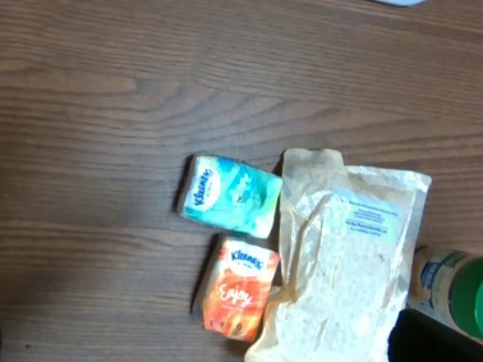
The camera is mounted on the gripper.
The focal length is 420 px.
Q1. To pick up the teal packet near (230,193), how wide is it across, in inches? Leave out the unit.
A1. 2

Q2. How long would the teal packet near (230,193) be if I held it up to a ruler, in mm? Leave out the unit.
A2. 75

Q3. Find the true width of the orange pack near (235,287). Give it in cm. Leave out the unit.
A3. 5

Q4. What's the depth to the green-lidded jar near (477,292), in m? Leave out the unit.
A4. 0.31

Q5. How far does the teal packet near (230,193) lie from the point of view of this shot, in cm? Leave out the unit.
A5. 33

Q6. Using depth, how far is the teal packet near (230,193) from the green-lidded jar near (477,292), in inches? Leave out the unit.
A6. 8

